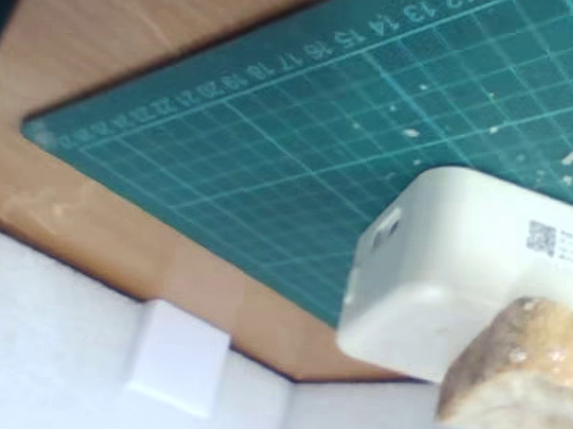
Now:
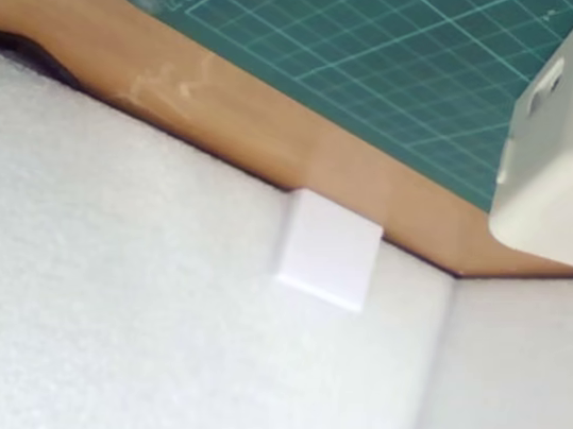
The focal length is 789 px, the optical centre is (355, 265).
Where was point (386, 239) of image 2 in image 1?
[232, 347]
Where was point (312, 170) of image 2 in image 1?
[167, 283]
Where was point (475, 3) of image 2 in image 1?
[334, 163]
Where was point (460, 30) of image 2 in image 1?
[320, 181]
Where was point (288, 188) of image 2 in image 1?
[143, 299]
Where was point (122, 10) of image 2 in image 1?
[16, 143]
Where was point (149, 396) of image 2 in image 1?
out of view
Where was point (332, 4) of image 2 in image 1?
[215, 154]
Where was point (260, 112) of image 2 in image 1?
[129, 232]
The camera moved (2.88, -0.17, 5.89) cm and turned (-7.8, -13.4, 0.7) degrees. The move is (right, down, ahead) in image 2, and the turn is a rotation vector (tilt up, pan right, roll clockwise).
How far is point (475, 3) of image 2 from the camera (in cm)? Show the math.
In image 1: (334, 163)
Lens distortion: small
Corrected for the turn = (334, 163) rotated by (7.8, 13.4, -0.7) degrees = (521, 46)
Parallax in x = 521 - 475 = 46 px
Pixels from centre = 521 - 355 = 166 px
Depth = (focal length × move right - pixels from centre × move ahead) / parallax = (789 × 2.88 - 166 × 5.89) / 46 = (2272.32 - 977.74) / 46 = 1294.58 / 46 = 28.1 cm
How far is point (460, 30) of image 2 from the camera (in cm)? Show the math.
In image 1: (320, 181)
Lens distortion: small
Corrected for the turn = (320, 181) rotated by (7.8, 13.4, -0.7) degrees = (506, 66)
Parallax in x = 506 - 460 = 46 px
Pixels from centre = 506 - 355 = 151 px
Depth = (focal length × move right - pixels from centre × move ahead) / parallax = (789 × 2.88 - 151 × 5.89) / 46 = (2272.32 - 889.39) / 46 = 1382.93 / 46 = 30.1 cm
